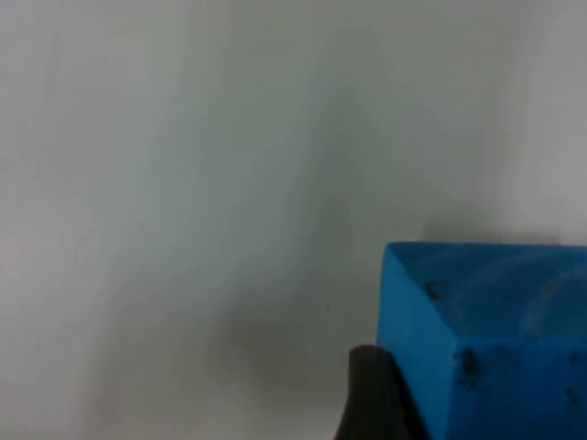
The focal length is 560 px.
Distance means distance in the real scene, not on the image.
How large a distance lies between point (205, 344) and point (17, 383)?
2.05 inches

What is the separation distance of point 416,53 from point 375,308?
0.075 m

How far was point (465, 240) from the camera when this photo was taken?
157mm

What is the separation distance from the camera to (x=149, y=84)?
0.546 ft

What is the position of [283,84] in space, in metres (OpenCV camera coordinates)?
(-0.003, -0.045, 0.165)

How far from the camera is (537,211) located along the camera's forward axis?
15.7 centimetres

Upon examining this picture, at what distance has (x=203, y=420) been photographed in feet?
0.496

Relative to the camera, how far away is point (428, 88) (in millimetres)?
164

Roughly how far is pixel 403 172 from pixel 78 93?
9.8 cm

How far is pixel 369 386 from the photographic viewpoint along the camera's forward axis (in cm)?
9.8

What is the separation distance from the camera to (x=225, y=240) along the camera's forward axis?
0.159 meters

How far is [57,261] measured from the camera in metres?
0.159

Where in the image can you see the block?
[487, 339]

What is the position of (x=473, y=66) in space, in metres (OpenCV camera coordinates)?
(0.052, -0.049, 0.163)

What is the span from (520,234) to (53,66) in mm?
143
